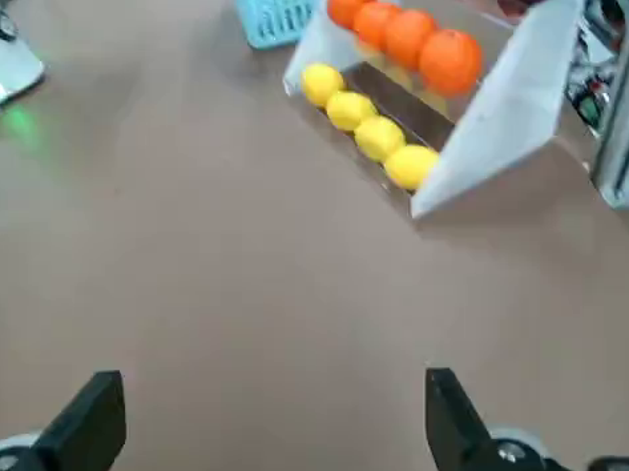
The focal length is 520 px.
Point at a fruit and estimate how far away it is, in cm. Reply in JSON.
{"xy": [452, 55], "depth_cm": 59.6}
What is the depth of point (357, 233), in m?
0.633
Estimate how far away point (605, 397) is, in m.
0.458
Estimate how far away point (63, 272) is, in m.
0.665
